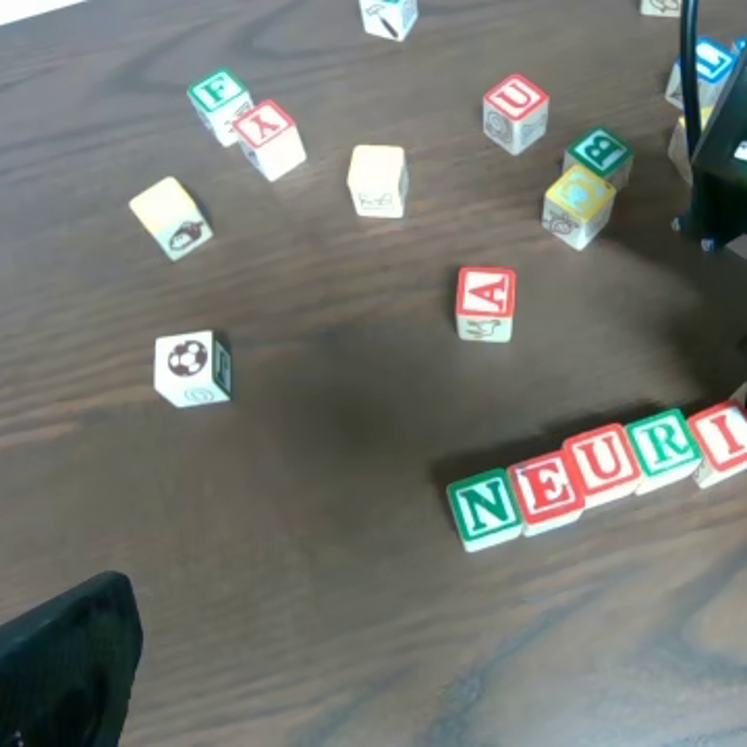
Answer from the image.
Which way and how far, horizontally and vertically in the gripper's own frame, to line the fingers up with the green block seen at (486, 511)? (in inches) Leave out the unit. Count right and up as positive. 0.5, -4.9
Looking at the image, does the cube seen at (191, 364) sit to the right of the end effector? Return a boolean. false
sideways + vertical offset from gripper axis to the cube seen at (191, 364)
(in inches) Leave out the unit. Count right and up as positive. -5.4, -3.0
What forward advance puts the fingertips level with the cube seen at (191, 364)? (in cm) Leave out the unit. 24.4
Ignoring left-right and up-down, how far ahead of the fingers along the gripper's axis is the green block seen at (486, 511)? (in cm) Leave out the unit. 18.4
